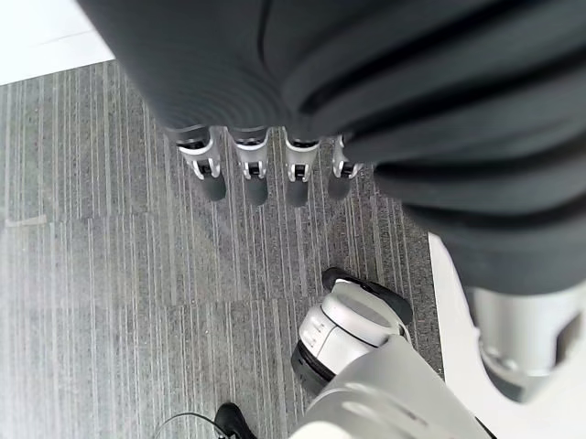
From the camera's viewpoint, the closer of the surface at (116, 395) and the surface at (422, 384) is the surface at (422, 384).
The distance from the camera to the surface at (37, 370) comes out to 74.5 centimetres.
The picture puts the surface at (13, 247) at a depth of 75.6 centimetres.
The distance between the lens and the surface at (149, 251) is 70.3 centimetres.
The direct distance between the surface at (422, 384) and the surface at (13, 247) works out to 102.9 centimetres.
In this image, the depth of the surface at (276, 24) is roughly 5.3 centimetres.
